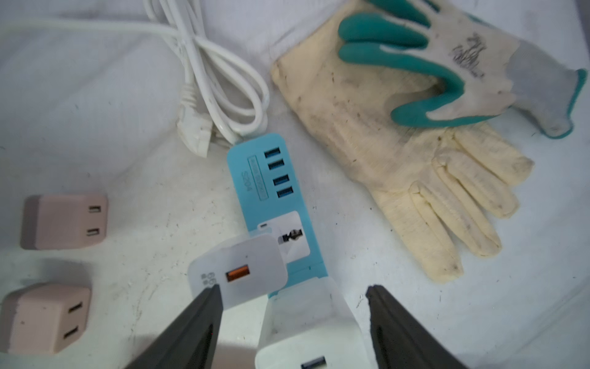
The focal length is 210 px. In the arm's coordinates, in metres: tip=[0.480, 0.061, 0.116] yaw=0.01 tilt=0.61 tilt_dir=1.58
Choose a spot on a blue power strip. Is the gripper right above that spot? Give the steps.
Blue power strip: pixel (259, 160)
Spot straight below the gripper: (292, 264)
Error right in the image ~ -0.027 m
Error up in the image ~ 0.075 m
Image right, in the arm's axes = (cos(yaw), sin(yaw)) = (cos(0.01), sin(0.01)) = (1.000, 0.010)
Image up, in the arm's axes = (-sin(yaw), cos(yaw)) = (-0.010, 1.000)
Move = error right * image right + error up * image up = -0.027 * (1.000, 0.010) + 0.075 * (-0.010, 1.000) = (-0.028, 0.075) m
New position = tip + move = (0.480, 0.061) + (-0.028, 0.075) = (0.452, 0.136) m
Length of the move = sqrt((-0.028)**2 + 0.075**2) = 0.080 m
Lined up (within 0.02 m)? 0.080 >= 0.02, so no
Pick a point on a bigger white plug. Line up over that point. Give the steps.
Bigger white plug: pixel (310, 335)
Spot straight below the gripper: (292, 264)
Error right in the image ~ 0.009 m
Error up in the image ~ -0.019 m
Image right, in the arm's axes = (cos(yaw), sin(yaw)) = (cos(0.01), sin(0.01)) = (1.000, 0.010)
Image up, in the arm's axes = (-sin(yaw), cos(yaw)) = (-0.010, 1.000)
Move = error right * image right + error up * image up = 0.009 * (1.000, 0.010) + (-0.019) * (-0.010, 1.000) = (0.009, -0.019) m
New position = tip + move = (0.480, 0.061) + (0.009, -0.019) = (0.489, 0.042) m
Length of the move = sqrt(0.009**2 + (-0.019)**2) = 0.021 m
Already lined up (within 0.02 m)? 0.021 >= 0.02, so no
